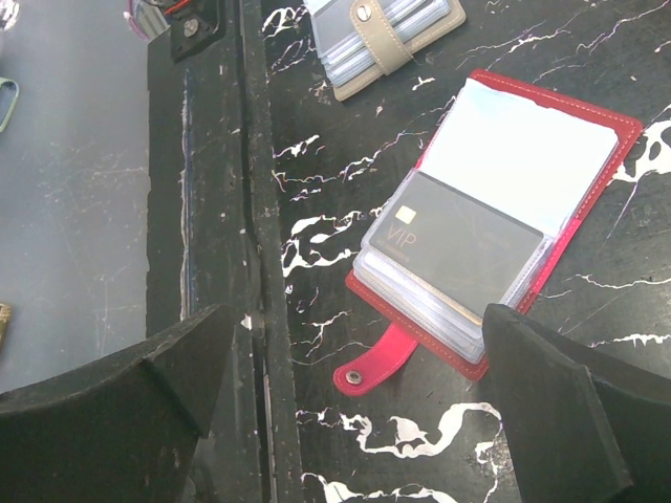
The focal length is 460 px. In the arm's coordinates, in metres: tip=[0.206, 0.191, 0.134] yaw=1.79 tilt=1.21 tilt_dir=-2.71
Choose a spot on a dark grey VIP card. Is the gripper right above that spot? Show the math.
Dark grey VIP card: at (464, 246)
Spot straight below the gripper: (456, 341)
Gap right in the image: about 0.009 m
Gap up in the image: about 0.050 m
Image right, in the arm's axes = (cos(yaw), sin(yaw)) = (cos(1.79), sin(1.79)) = (-0.217, 0.976)
Image up, in the arm's axes = (-sin(yaw), cos(yaw)) = (-0.976, -0.217)
Move = gap right * image right + gap up * image up = 0.009 * (-0.217, 0.976) + 0.050 * (-0.976, -0.217) = (-0.051, -0.002) m
Goal = tip + move = (0.206, 0.191) + (-0.051, -0.002) = (0.155, 0.189) m
Length of the move = sqrt((-0.051)^2 + (-0.002)^2) = 0.051 m
Lined up (within 0.02 m)? 0.051 >= 0.02, so no
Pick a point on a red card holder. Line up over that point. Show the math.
Red card holder: at (382, 358)
Spot straight below the gripper: (456, 341)
Gap right in the image: about -0.048 m
Gap up in the image: about -0.006 m
Image right, in the arm's axes = (cos(yaw), sin(yaw)) = (cos(1.79), sin(1.79)) = (-0.217, 0.976)
Image up, in the arm's axes = (-sin(yaw), cos(yaw)) = (-0.976, -0.217)
Move = gap right * image right + gap up * image up = -0.048 * (-0.217, 0.976) + (-0.006) * (-0.976, -0.217) = (0.016, -0.046) m
Goal = tip + move = (0.206, 0.191) + (0.016, -0.046) = (0.222, 0.145) m
Length of the move = sqrt(0.016^2 + (-0.046)^2) = 0.049 m
Already lined up (within 0.02 m)? 0.049 >= 0.02, so no
